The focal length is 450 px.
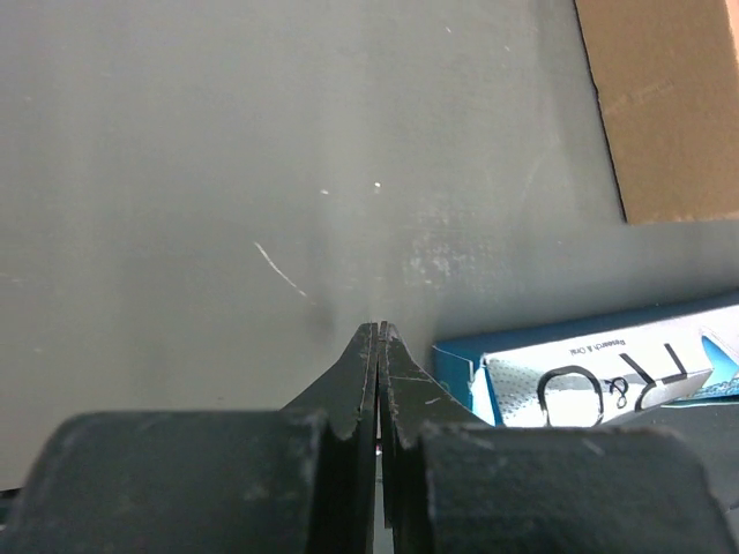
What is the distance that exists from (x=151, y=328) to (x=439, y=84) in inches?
5.65

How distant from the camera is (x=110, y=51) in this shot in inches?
5.79

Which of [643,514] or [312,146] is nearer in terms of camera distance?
[643,514]

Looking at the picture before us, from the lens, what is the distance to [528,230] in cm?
19.8

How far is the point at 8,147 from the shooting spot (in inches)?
5.52

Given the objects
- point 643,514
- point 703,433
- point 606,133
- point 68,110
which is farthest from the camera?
point 703,433

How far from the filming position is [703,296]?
0.758ft

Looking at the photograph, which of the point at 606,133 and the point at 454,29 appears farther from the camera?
the point at 606,133

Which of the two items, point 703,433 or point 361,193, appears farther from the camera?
point 703,433

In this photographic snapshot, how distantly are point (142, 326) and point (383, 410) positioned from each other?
0.108 m

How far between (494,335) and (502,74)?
4.35 inches

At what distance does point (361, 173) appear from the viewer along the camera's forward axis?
17.5 cm

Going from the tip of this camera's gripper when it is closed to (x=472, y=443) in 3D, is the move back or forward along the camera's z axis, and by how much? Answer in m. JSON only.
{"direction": "back", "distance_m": 0.116}

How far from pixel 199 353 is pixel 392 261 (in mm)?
79

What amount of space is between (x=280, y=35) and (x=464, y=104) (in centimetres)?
7.7

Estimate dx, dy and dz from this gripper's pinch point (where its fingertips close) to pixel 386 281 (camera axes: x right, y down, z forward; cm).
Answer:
(0.3, -1.8, 3.0)

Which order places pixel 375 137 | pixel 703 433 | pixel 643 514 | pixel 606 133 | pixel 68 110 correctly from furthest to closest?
pixel 703 433
pixel 606 133
pixel 375 137
pixel 68 110
pixel 643 514

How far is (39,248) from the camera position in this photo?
0.144 meters

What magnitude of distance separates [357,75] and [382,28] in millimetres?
22

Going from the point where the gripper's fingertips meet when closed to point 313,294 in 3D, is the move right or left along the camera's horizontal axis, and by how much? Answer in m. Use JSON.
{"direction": "left", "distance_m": 0.024}

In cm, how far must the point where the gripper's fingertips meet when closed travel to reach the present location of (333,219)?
5.0

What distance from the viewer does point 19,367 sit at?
0.143 m

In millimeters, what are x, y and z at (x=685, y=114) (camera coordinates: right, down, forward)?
(117, -62, 168)

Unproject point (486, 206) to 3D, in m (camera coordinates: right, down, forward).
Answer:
(0.047, -0.030, 0.191)

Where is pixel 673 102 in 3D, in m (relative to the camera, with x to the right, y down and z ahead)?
(0.114, -0.067, 0.171)

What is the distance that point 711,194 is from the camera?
16.9 centimetres

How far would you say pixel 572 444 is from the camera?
0.107 feet
